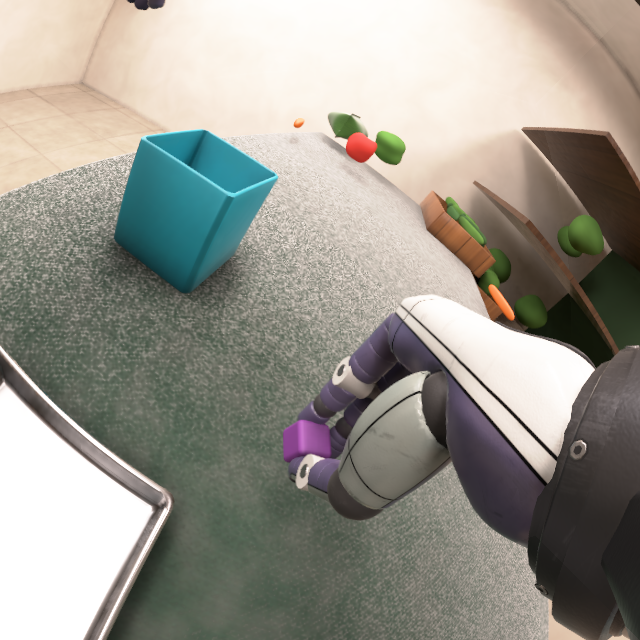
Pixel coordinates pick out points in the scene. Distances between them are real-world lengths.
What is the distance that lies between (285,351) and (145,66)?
335.5cm

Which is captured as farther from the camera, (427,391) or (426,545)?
(426,545)

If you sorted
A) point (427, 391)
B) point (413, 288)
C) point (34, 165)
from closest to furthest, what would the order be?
point (427, 391), point (413, 288), point (34, 165)

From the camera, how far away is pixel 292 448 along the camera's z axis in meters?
0.15

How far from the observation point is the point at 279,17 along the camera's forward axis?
5.500 ft

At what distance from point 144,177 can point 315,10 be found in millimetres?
2569

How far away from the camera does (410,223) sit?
4.269 ft

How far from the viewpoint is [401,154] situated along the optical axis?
151.7 cm

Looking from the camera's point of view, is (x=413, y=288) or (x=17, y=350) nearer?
(x=17, y=350)

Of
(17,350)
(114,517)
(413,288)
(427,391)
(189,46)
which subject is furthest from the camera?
(189,46)

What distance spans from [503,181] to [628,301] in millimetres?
1361

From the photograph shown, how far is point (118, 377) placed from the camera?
0.792 ft

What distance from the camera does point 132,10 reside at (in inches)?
65.30

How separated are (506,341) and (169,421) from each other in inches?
10.42

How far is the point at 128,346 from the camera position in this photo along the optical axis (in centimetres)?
26.6

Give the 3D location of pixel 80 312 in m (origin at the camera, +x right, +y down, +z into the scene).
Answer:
(-0.234, -0.007, 0.251)

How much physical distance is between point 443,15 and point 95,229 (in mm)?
2642

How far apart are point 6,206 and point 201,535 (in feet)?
1.43

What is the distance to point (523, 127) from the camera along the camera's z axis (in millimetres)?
1706

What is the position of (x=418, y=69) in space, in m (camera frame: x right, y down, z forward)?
(0.714, -1.817, 1.739)

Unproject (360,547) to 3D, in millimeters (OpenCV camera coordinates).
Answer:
(41, 228, 262)

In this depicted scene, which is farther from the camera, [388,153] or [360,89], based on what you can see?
[360,89]

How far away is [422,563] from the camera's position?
11.00 inches
